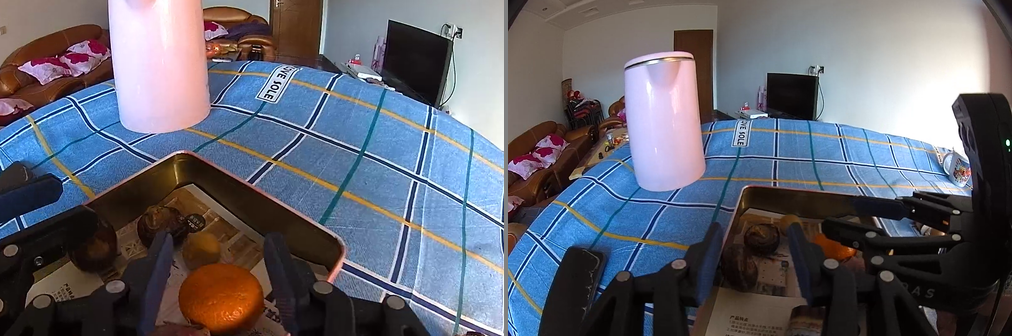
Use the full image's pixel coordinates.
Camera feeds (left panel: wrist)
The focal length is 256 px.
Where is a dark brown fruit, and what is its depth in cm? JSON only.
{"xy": [93, 249], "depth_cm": 15.2}
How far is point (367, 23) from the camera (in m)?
2.019
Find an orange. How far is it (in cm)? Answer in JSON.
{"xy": [221, 298], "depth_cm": 11.4}
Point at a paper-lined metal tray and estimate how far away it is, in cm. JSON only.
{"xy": [296, 218], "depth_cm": 15.1}
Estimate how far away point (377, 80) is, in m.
1.570
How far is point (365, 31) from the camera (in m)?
2.119
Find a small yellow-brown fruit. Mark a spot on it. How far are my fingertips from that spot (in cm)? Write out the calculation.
Where the fingertips would meet: at (218, 242), depth: about 12.9 cm
Small yellow-brown fruit: at (200, 248), depth: about 17.0 cm
Forward = object depth - fingertip depth = 17.0 - 12.9 = 4.1 cm
Right of the fingertips: about -1.2 cm
Down from the fingertips: about 1.6 cm
Total distance = sqrt(forward^2 + right^2 + down^2) = sqrt(4.1^2 + (-1.2)^2 + 1.6^2) = 4.6 cm
